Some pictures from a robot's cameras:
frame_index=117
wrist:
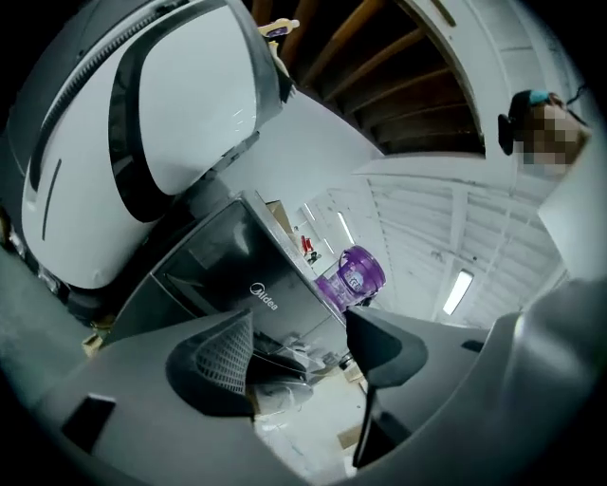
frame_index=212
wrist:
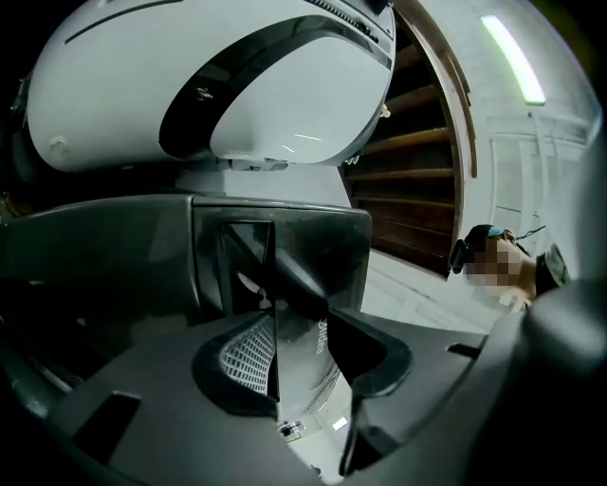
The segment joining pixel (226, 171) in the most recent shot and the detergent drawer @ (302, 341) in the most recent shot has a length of 1.488 m.
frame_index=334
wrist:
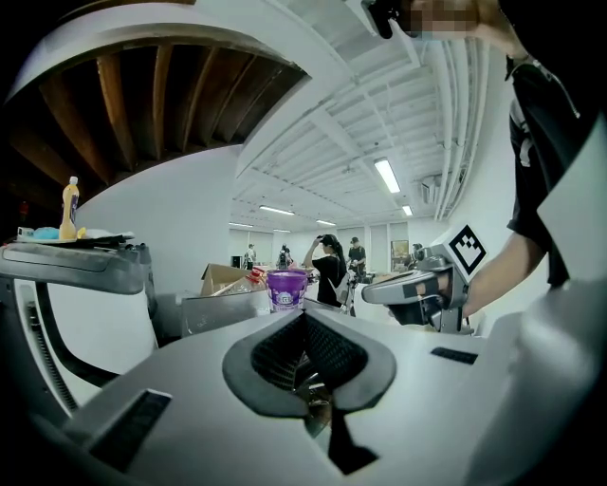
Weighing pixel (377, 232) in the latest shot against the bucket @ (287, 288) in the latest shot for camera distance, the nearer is the bucket @ (287, 288) in the latest shot.
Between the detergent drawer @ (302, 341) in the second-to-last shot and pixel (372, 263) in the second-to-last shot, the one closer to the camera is the detergent drawer @ (302, 341) in the second-to-last shot.
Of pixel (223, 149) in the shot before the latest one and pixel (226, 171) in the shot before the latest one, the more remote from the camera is pixel (226, 171) in the shot before the latest one.
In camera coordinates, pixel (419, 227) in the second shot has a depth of 1.172 m.
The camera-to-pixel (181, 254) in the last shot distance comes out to 1.209 m.
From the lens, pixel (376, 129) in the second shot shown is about 1.008 m away.
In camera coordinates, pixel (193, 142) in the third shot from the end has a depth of 0.214 m.
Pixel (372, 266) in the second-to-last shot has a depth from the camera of 1.877 m.
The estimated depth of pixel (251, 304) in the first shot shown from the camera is 0.154 m.
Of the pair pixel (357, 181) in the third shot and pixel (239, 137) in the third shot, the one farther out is pixel (357, 181) in the third shot.
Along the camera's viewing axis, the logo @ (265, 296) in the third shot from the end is 0.157 m out.
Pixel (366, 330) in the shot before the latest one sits 0.061 m from the camera.
